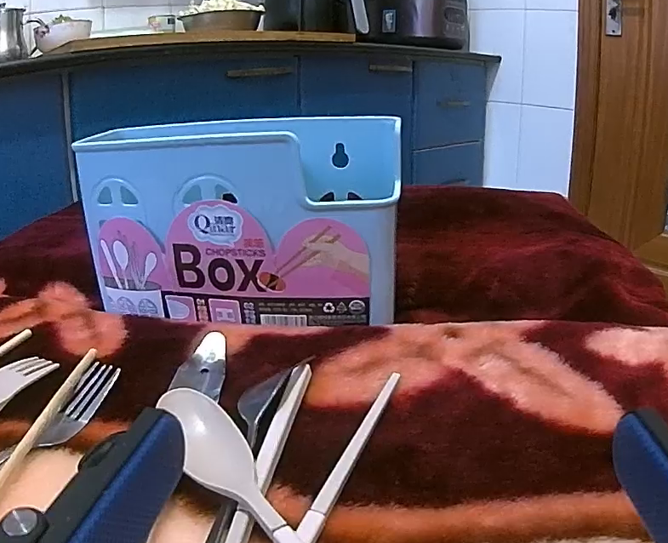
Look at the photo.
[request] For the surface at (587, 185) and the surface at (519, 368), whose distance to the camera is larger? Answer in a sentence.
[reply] When the surface at (587, 185) and the surface at (519, 368) are compared by camera distance, the farther is the surface at (587, 185).
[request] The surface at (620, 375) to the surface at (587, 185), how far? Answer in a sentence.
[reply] The distance from the surface at (620, 375) to the surface at (587, 185) is 134.5 cm.
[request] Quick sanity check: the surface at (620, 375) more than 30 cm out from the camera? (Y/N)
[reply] N
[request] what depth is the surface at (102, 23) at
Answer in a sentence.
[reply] In this image, the depth of the surface at (102, 23) is roughly 109.9 cm.
